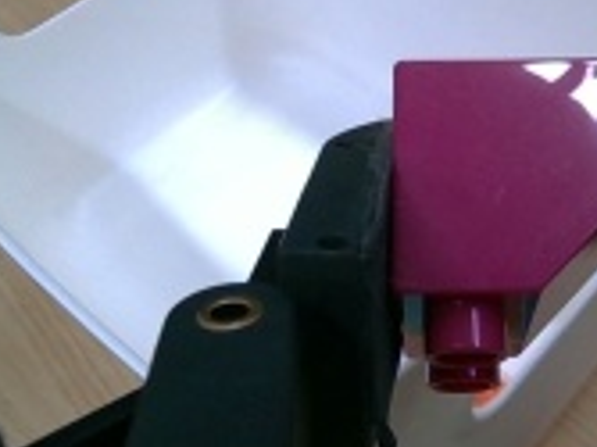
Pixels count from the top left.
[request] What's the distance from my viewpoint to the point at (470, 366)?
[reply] 9.3 cm.
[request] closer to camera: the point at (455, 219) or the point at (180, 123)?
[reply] The point at (455, 219).
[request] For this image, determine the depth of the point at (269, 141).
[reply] 38.8 cm.
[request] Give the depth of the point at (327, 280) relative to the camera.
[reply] 7.7 cm.
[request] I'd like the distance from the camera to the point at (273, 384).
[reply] 6.5 cm.
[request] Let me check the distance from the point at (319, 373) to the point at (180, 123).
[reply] 33.6 cm.
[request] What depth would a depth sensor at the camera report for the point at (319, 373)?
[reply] 8.1 cm.
